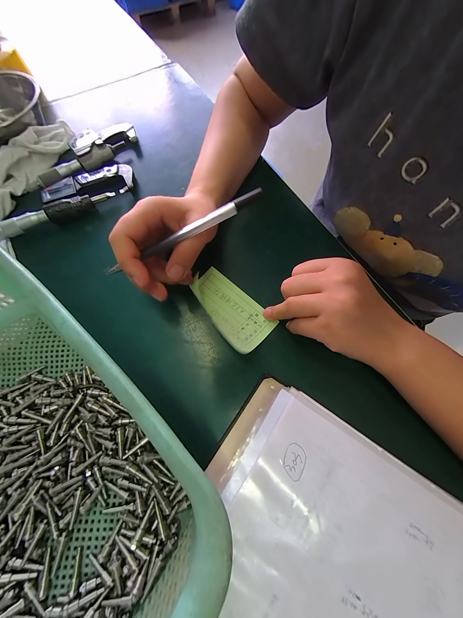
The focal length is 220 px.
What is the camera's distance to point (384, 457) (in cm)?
16.0

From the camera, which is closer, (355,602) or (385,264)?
(355,602)

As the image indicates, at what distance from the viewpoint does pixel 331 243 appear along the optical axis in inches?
10.24

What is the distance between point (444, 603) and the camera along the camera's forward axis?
0.132m

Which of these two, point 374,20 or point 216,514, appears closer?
point 216,514

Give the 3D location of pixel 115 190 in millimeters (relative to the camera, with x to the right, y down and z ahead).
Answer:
(-144, -148, 274)

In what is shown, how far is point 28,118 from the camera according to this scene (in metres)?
0.287

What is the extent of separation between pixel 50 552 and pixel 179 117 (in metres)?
0.506

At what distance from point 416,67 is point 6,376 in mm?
388

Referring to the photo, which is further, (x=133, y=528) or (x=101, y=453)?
(x=101, y=453)

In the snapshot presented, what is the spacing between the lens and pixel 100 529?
15.9 cm

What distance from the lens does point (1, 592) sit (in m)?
0.142

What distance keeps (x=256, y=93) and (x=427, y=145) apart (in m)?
0.202

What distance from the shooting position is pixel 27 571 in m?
0.148

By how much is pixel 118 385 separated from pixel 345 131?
0.835 ft

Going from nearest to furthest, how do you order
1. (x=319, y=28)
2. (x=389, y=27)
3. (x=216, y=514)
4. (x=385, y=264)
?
(x=216, y=514)
(x=389, y=27)
(x=319, y=28)
(x=385, y=264)

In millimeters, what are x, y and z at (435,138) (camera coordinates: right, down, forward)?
(134, -112, 145)

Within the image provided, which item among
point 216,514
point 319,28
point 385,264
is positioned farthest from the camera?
point 385,264

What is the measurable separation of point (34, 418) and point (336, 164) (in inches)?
13.56

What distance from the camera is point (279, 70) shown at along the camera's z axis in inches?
7.36

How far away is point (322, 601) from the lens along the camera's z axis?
13.5 centimetres

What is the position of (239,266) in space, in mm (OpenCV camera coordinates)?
(10, -52, 271)

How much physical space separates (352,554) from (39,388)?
0.877 feet
